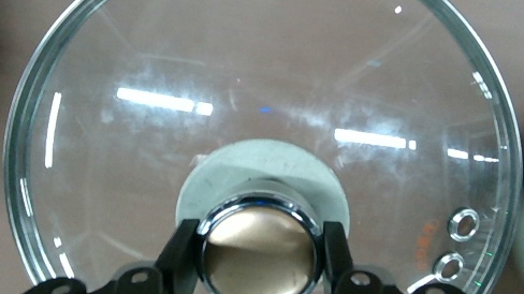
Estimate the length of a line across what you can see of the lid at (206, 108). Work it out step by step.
Real size ~ 22.8 cm
Opposite edges: (13, 102), (513, 118)
Apparent size = sqrt((513 - 13)**2 + (118 - 102)**2) = 500 px
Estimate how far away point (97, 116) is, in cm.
21.0
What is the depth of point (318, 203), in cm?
15.9
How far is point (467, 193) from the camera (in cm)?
21.1
